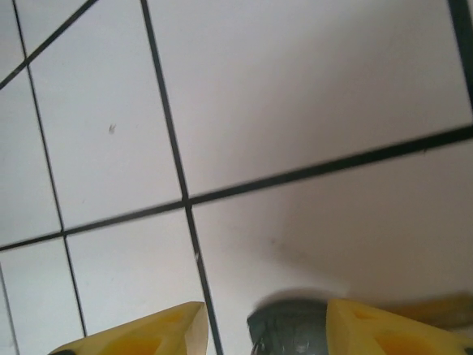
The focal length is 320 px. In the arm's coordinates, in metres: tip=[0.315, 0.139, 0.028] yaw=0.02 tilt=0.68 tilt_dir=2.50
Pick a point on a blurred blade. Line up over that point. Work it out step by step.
Blurred blade: at (442, 309)
Going straight down, the gripper lands at: (291, 298)
Offset right in the image ≈ 0.043 m
Offset up in the image ≈ 0.004 m
Image right, in the arm's axes = (cos(yaw), sin(yaw)) = (cos(0.02), sin(0.02)) = (1.000, 0.020)
Image up, in the arm's axes = (-sin(yaw), cos(yaw)) = (-0.020, 1.000)
Move = offset right × image right + offset up × image up = 0.043 × (1.000, 0.020) + 0.004 × (-0.020, 1.000) = (0.043, 0.005) m
New position = tip + move = (0.315, 0.139) + (0.043, 0.005) = (0.358, 0.144) m
Distance to move = √(0.043² + 0.005²) = 0.043 m
Lined up already (within 0.02 m)? 0.043 ≥ 0.02, so no
